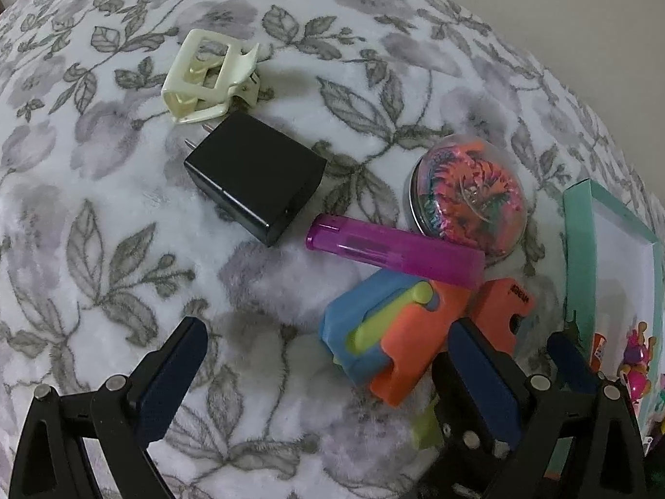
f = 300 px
Width of the purple lighter please.
Answer:
Looks like 0.018 m.
If I'm looking through this camera, how far away is the floral blanket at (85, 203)?
Answer:
Around 0.123 m.
the black charger or the cream hair clip nearer to camera
Answer:
The black charger is the nearer one.
